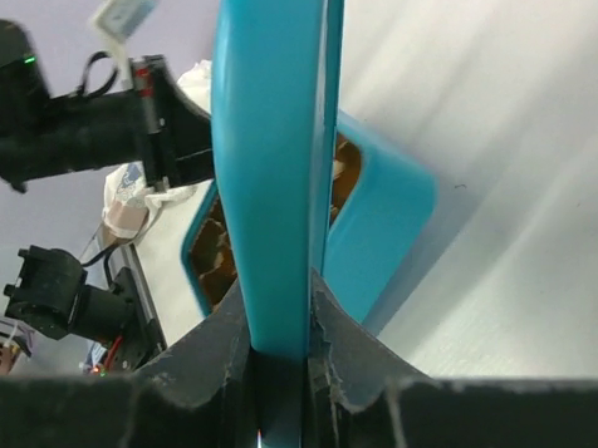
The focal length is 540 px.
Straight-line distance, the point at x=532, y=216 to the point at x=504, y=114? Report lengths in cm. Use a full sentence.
In the real scene, the point at x=532, y=216 and the point at x=504, y=114 are separated by 8.8 cm, point to point.
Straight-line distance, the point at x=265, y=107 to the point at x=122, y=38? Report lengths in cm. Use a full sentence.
In the real scene, the point at x=265, y=107 and the point at x=122, y=38 are separated by 35.7 cm, point to point.
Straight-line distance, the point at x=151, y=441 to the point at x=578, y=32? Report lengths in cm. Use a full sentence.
In the real scene, the point at x=151, y=441 and the point at x=578, y=32 are separated by 40.5 cm, point to point.
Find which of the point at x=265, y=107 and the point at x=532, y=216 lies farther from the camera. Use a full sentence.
In terms of distance to the camera, between the point at x=265, y=107 and the point at x=532, y=216 the larger belongs to the point at x=532, y=216.
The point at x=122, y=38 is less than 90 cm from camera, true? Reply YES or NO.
YES.
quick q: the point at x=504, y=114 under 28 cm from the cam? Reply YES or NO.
NO.
